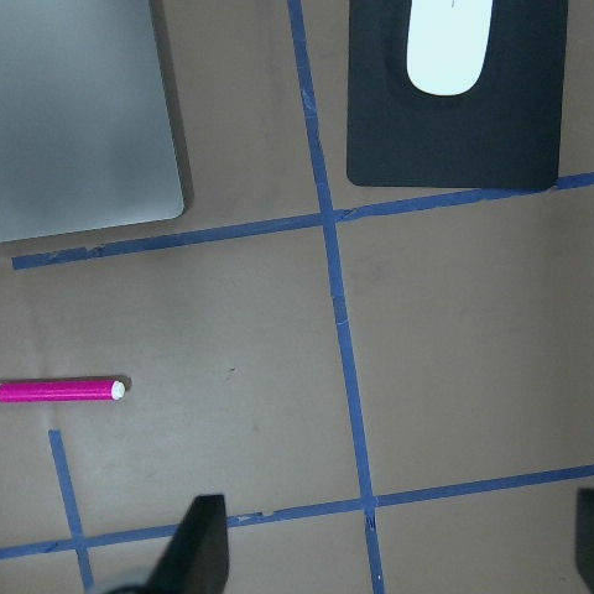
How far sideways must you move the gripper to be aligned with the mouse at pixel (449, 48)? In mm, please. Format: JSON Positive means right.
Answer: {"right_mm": 57}
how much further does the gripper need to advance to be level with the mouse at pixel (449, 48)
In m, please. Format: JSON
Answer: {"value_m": 0.284}
